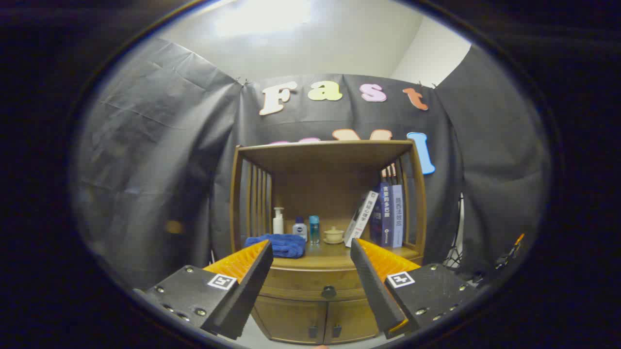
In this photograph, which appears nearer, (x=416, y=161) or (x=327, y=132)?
(x=416, y=161)

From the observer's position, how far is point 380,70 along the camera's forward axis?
1.341 metres

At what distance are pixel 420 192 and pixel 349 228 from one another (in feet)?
1.247

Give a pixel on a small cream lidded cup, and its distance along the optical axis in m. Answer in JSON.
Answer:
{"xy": [333, 235], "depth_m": 0.601}

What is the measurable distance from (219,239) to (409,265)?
0.914m

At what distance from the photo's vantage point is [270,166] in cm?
63.2

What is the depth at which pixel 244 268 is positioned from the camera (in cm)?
8.5

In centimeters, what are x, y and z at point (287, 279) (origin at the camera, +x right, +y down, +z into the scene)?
(-7.5, 32.1, 36.2)

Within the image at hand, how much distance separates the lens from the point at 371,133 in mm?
823

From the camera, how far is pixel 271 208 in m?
0.731

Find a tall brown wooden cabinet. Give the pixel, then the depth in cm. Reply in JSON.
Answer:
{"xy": [328, 203], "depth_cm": 74.3}

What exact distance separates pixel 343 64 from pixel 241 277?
80.96 inches

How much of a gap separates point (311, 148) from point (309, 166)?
0.201 m

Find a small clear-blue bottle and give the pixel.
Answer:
[314, 229]

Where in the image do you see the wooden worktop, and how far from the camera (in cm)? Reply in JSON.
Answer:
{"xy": [335, 260], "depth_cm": 41.6}

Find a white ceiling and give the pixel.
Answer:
[310,43]

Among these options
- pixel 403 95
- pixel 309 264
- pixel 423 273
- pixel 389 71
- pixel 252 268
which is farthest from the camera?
pixel 389 71

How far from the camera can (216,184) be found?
0.773 m

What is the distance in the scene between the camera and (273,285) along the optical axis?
37.5cm

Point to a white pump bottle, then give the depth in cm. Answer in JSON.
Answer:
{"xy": [278, 222], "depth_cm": 65.6}

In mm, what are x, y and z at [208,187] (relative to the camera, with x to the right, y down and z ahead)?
(-591, 44, 753)

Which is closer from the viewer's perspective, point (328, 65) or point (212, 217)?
point (212, 217)

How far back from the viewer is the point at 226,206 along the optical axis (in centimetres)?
74.9
